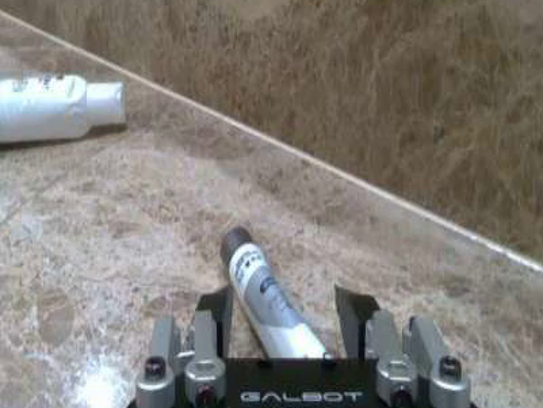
(1) Distance from the spot at x=417, y=262 to the spot at x=159, y=57?
(1) 11.9 cm
(2) 26.1 cm
(3) 2.5 cm
(4) 5.4 cm
Solution: 2
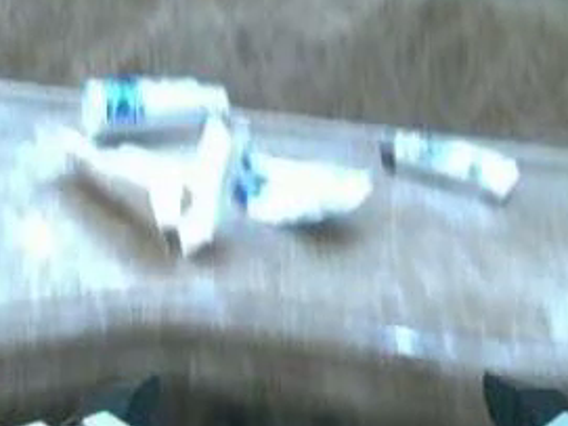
(2) Distance from the spot at x=149, y=215 to the spot at x=304, y=183?
(1) 11.5 cm
(2) 25.3 cm
(3) 37.5 cm
(4) 17.1 cm
Solution: 1
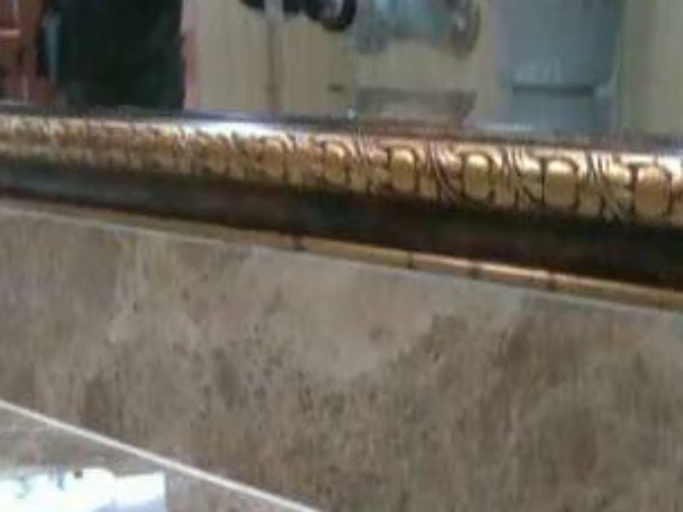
(3) Distance from the spot at x=97, y=240 to the spot at x=661, y=497?
(1) 36.9 cm
(2) 54.0 cm
(3) 25.3 cm
(4) 17.3 cm
Solution: 1
